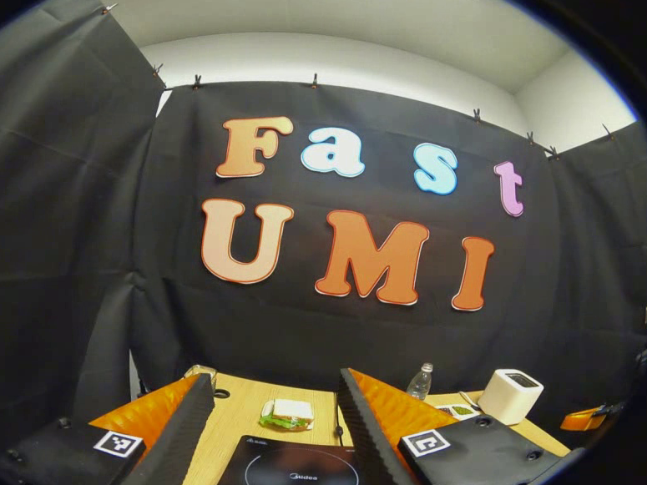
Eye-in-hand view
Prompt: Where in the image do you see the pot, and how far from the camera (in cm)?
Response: The camera can't see the pot from here.

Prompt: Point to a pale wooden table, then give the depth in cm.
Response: (239, 410), 51.5 cm

